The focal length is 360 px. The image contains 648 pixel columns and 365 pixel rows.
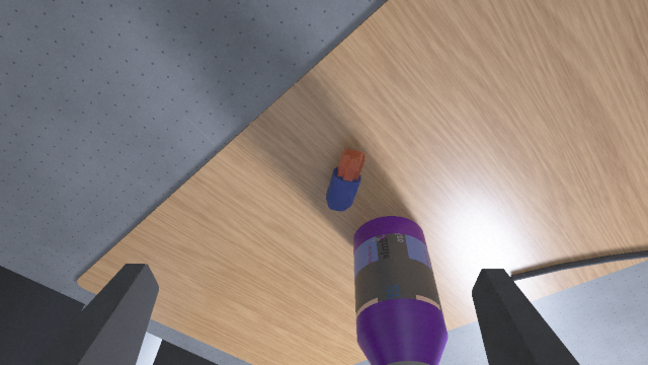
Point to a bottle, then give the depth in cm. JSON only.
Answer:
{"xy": [396, 294], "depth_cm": 18.9}

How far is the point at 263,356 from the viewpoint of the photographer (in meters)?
0.367

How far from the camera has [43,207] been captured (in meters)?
0.239

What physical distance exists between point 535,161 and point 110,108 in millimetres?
231

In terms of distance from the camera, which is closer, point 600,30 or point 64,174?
point 600,30

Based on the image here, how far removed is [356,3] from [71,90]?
14.8 centimetres

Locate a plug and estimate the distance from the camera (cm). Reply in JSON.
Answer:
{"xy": [345, 180], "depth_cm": 19.8}

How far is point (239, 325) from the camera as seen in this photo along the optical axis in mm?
329

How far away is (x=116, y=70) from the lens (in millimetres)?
176

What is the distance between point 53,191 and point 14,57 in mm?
89

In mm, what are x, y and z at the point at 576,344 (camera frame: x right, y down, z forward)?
(234, 149, 334)

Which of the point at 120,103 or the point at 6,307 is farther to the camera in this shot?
the point at 6,307

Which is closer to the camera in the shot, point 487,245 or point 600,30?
point 600,30

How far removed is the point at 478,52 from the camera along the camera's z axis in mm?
163

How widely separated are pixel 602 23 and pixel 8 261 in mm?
404

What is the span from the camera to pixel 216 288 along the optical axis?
0.291 metres

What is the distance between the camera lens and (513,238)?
0.242m

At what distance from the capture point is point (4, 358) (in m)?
0.440

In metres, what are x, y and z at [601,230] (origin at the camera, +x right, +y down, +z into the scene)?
(0.180, 0.031, 0.234)
